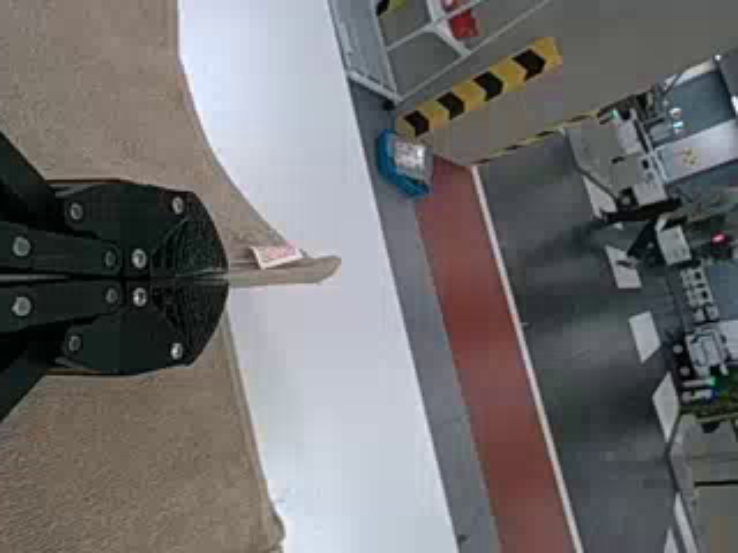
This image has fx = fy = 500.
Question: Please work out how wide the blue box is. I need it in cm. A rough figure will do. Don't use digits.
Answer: twenty-seven centimetres

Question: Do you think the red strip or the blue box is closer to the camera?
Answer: the blue box

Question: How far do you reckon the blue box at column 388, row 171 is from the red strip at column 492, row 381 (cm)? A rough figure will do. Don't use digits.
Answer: one hundred twenty-four centimetres

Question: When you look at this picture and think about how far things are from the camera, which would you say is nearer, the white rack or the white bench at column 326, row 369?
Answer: the white bench

